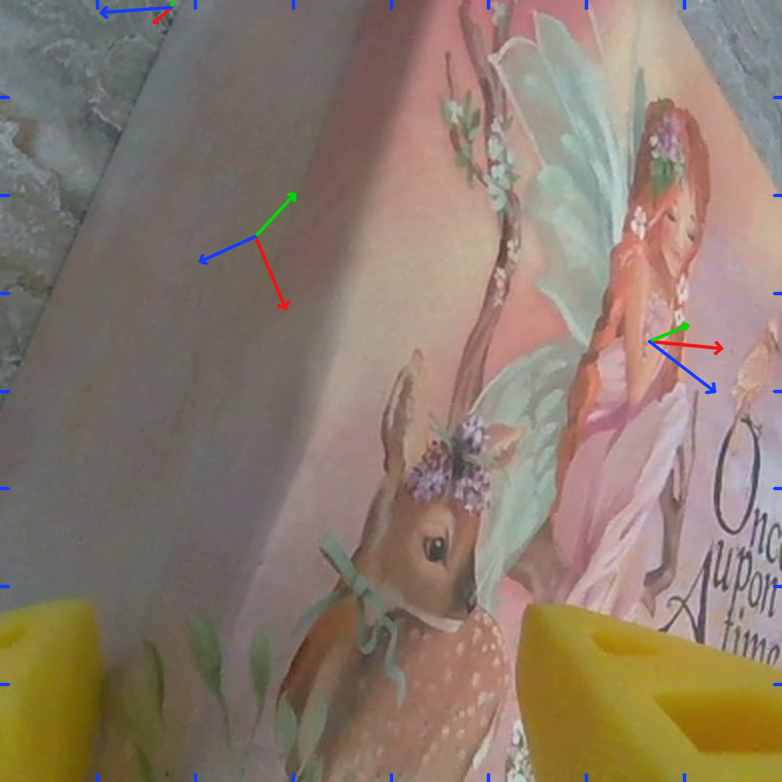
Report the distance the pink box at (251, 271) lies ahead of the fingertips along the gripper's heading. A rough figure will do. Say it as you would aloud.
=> three centimetres
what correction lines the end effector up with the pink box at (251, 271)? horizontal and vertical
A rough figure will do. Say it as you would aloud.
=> left: one centimetre / up: four centimetres
